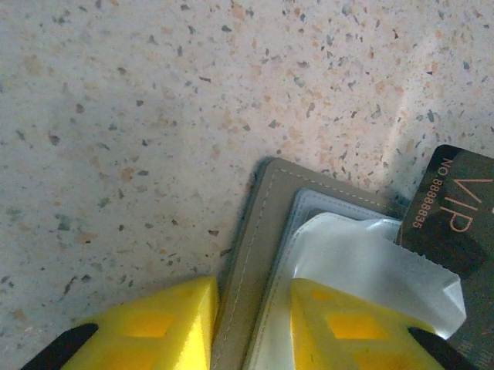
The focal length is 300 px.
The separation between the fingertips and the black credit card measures 0.069 m.
